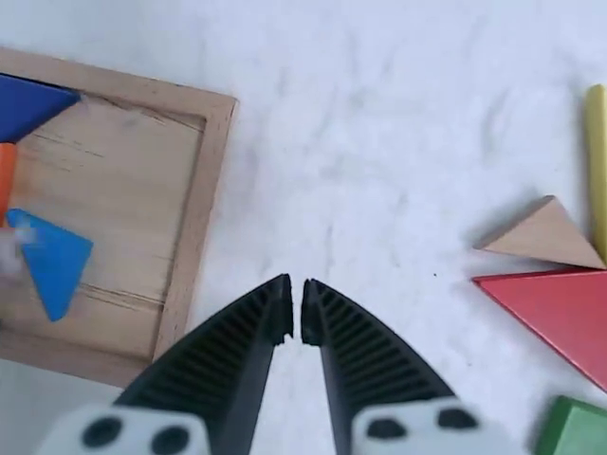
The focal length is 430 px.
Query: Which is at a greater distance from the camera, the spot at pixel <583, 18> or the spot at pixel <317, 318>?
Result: spot at pixel <583, 18>
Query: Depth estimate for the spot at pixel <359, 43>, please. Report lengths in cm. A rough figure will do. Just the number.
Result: 16
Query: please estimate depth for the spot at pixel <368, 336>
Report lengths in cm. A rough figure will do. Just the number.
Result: 10
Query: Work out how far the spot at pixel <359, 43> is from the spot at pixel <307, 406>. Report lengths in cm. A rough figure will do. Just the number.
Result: 14
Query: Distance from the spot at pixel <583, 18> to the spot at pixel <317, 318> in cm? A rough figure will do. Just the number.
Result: 15
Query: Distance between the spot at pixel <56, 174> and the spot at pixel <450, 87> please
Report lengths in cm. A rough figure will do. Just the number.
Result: 16
